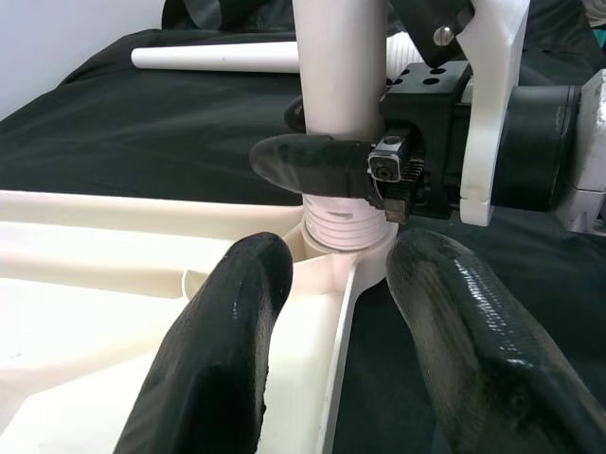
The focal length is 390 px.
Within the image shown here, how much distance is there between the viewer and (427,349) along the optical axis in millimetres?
75

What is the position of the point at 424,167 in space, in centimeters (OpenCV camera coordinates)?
(4.5, -2.3, 14.9)

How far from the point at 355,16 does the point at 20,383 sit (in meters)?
0.253

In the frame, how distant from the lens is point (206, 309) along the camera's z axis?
0.066 meters

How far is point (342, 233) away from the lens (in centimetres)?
20.5

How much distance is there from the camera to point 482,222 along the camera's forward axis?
14.9 cm

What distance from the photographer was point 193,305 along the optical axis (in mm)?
69

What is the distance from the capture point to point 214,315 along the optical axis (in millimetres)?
64

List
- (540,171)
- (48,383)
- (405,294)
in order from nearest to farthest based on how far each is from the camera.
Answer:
(405,294)
(540,171)
(48,383)

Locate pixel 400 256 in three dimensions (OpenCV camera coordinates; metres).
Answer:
(0.022, 0.007, 0.092)

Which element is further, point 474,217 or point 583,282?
point 583,282

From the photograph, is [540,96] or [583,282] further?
[583,282]

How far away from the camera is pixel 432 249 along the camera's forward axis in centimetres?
8.0

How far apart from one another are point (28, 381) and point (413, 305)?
0.232 m

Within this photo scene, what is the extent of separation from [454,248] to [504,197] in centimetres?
7.8

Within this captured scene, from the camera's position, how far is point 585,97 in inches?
4.88

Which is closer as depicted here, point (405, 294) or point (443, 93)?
point (405, 294)

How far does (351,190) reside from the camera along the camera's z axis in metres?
0.163

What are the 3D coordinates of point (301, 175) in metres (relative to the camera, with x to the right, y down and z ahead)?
(-0.003, -0.023, 0.170)

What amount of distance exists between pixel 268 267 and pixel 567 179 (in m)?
0.112

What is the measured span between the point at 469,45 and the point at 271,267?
3.43 inches

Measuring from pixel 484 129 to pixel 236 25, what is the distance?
847 mm

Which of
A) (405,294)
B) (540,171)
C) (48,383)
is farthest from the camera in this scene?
(48,383)
